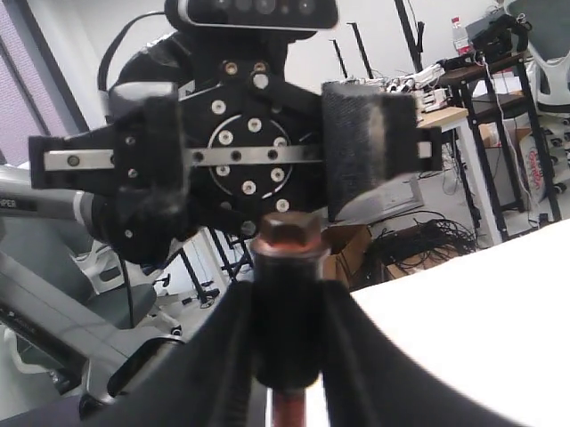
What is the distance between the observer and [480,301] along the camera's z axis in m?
0.560

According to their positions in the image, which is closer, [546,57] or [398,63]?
[546,57]

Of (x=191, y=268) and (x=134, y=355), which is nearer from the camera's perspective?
(x=134, y=355)

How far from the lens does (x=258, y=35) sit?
0.208 meters

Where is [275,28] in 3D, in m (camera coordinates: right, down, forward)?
(-0.005, -0.076, 0.202)

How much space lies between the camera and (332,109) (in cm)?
16.5

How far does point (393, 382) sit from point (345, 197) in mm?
94

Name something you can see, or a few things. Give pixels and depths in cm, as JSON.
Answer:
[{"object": "short black cylindrical sleeve", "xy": [288, 347], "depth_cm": 10.9}, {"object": "copper-coloured hex-head bolt", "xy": [288, 237], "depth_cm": 11.1}]

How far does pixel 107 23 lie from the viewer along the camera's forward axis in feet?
16.225

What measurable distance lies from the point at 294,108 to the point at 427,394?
140 mm

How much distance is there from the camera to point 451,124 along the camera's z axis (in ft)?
5.432

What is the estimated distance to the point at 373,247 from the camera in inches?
81.61

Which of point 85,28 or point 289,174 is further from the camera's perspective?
point 85,28

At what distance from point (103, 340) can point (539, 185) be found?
92.34 inches

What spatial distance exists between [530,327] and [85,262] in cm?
220.0

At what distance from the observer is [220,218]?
0.191 meters

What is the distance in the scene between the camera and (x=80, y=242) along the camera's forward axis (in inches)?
89.38

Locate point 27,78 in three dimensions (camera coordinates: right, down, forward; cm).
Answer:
(-243.7, -107.9, 413.5)
